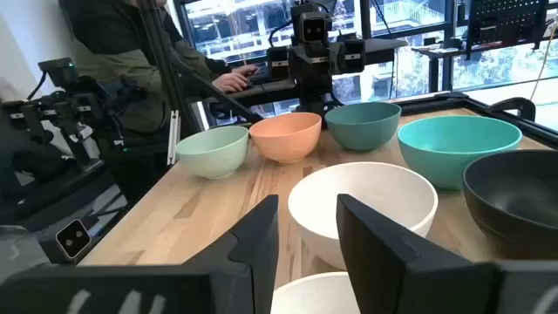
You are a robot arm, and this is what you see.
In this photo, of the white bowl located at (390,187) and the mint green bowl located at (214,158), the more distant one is the mint green bowl.
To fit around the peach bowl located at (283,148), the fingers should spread 12.6 centimetres.
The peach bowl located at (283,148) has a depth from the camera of 53.2 centimetres.
